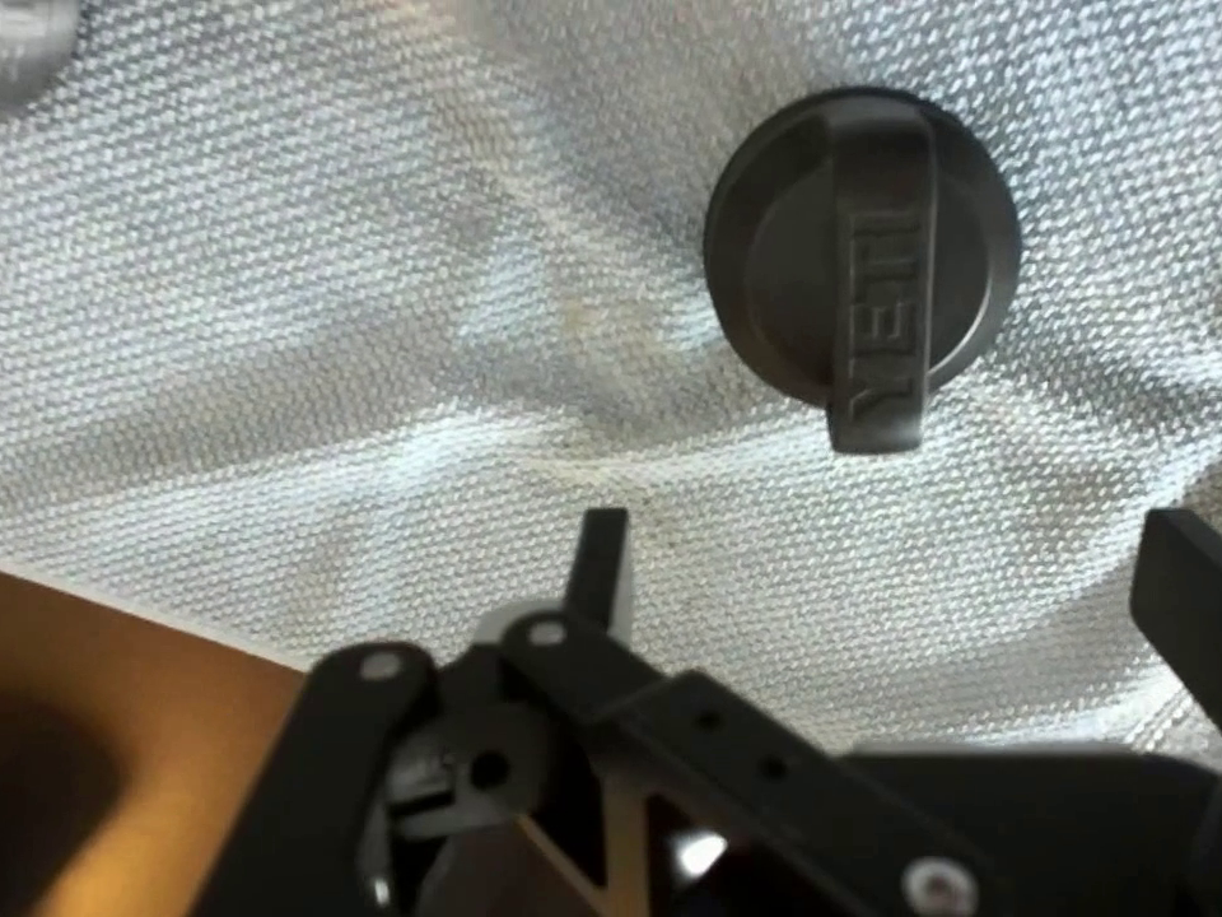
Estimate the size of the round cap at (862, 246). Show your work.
Actual span ≈ 7.2 cm
Edge pixels: (768, 381), (954, 118)
Span in pixels = √((954 - 768)² + (381 - 118)²) = 322 px
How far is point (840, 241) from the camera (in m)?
0.184
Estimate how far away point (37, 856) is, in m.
0.401
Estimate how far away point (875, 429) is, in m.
0.201
